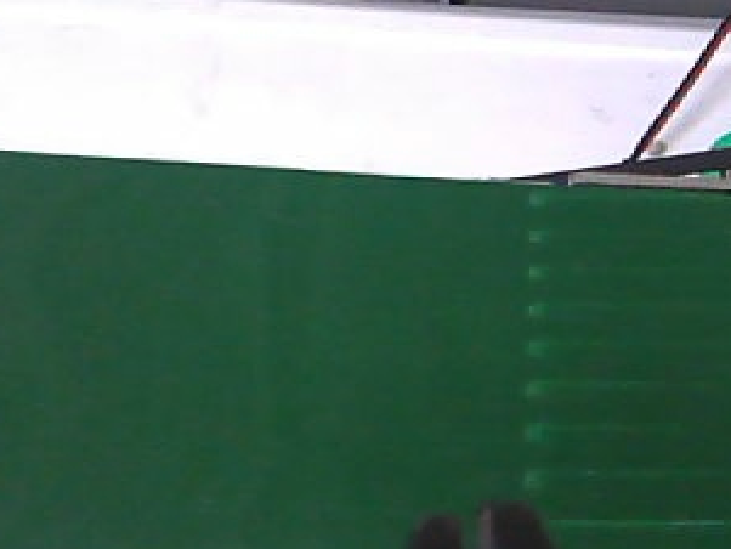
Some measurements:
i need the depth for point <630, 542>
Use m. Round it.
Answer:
Depth: 0.30 m.
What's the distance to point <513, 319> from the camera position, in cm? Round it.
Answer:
Roughly 35 cm.
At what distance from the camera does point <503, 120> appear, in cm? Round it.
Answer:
51 cm, roughly.
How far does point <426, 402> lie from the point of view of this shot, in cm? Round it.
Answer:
I'd estimate 34 cm.
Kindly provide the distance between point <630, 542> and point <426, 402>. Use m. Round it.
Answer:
Somewhere around 0.07 m.
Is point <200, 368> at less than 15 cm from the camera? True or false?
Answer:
false
